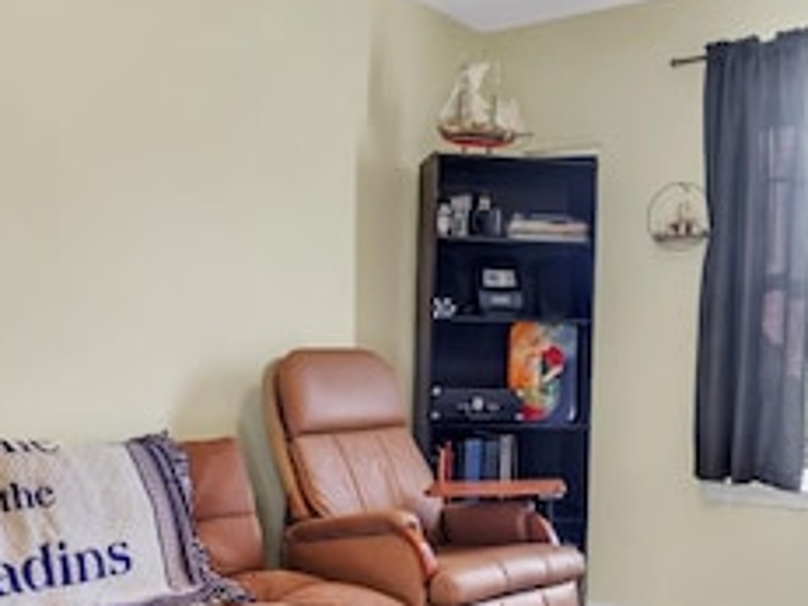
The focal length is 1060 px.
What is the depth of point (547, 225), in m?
4.281
